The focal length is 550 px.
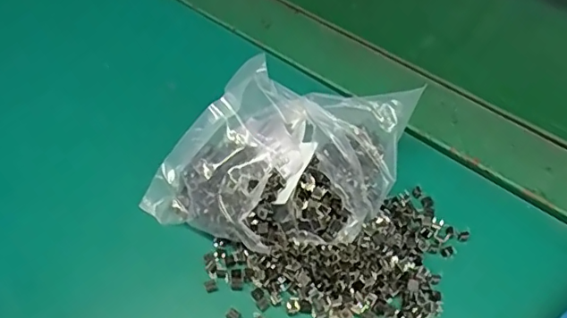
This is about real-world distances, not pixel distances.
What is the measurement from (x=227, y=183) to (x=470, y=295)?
0.156 metres

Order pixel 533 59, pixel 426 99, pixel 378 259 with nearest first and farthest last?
pixel 378 259
pixel 426 99
pixel 533 59

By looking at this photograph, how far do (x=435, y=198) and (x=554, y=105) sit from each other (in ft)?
0.493

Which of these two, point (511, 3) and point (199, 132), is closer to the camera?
point (199, 132)

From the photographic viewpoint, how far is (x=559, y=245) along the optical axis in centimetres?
34.0

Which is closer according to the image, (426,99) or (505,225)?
(505,225)

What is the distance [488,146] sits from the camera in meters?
0.376

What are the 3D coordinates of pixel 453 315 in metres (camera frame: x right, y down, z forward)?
(0.096, 0.089, 0.313)

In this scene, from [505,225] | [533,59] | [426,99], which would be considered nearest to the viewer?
[505,225]

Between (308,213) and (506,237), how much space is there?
12.6cm

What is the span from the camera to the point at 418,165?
367 millimetres

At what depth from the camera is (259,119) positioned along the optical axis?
0.352 meters

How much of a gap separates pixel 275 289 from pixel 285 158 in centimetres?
8.0

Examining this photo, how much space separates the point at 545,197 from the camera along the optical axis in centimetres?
35.3

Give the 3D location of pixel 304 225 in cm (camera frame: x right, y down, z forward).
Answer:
(1.3, 4.0, 32.9)

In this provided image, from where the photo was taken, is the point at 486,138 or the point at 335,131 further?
the point at 486,138

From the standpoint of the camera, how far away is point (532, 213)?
1.151 feet

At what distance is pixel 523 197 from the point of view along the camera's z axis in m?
0.354

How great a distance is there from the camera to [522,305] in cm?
32.0

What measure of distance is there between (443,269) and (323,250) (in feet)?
0.238

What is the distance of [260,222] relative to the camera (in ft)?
1.073

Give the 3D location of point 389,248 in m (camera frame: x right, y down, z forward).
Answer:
(0.062, 0.053, 0.325)

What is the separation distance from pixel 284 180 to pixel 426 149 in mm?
104
